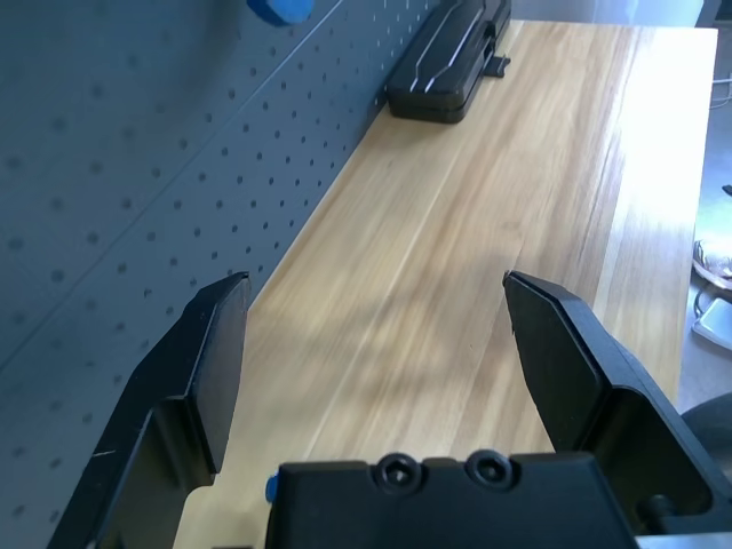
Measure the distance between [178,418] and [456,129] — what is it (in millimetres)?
418

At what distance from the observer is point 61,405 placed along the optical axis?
0.718 ft

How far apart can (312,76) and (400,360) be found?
8.86 inches

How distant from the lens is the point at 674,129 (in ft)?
1.296

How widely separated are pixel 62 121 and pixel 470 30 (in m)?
0.438

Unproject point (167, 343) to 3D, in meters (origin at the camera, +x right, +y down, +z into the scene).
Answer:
(-0.040, 0.013, 0.090)

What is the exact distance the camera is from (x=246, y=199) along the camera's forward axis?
305mm

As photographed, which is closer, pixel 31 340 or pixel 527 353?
pixel 527 353

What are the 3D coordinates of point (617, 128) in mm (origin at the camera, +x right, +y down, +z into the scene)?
(230, -136, 409)

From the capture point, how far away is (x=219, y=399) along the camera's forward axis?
0.094m

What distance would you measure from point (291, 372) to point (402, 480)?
10.41 inches

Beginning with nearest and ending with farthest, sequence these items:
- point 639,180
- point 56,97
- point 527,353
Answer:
point 527,353
point 56,97
point 639,180

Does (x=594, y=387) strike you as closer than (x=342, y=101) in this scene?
Yes

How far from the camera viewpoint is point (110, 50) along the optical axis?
202mm

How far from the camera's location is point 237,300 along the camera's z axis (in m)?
0.115

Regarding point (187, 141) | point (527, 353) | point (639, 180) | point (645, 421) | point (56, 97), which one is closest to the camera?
point (645, 421)

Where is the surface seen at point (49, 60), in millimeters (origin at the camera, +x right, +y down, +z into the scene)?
(-128, -88, 182)

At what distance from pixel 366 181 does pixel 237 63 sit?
0.166 m

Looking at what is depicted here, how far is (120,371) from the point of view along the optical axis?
245mm

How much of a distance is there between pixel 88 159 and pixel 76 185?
13mm

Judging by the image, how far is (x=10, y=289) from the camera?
0.187 metres

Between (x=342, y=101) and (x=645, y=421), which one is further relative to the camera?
(x=342, y=101)

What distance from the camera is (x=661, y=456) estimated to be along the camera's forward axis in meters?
0.074
